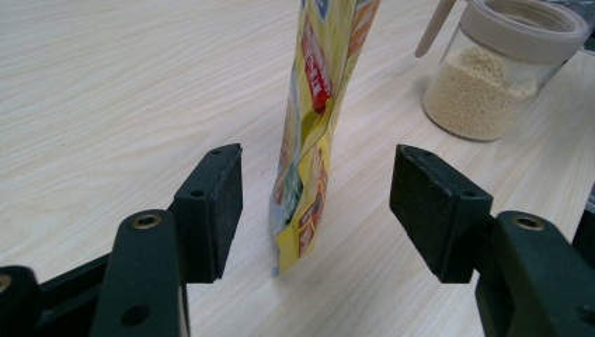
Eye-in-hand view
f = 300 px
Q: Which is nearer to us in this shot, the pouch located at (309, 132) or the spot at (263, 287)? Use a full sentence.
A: Of the pouch located at (309, 132) and the spot at (263, 287), the shallower in depth is the pouch located at (309, 132).
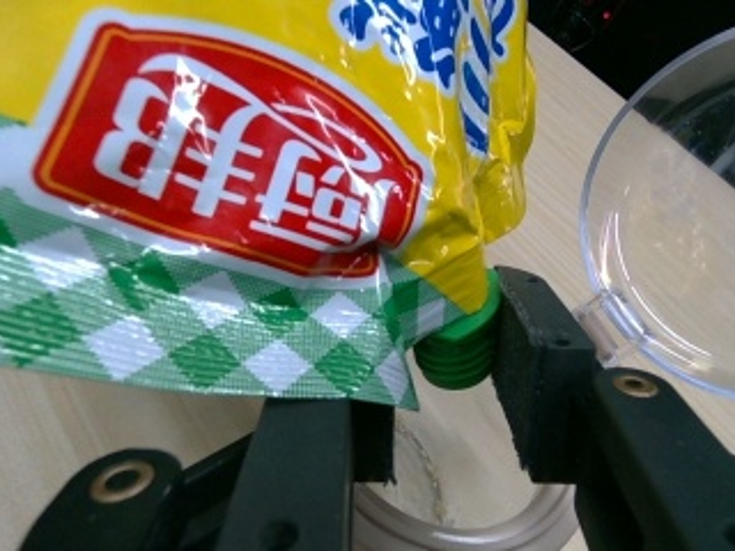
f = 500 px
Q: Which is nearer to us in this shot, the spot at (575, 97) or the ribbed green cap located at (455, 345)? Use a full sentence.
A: Of the spot at (575, 97) and the ribbed green cap located at (455, 345), the shallower in depth is the ribbed green cap located at (455, 345).
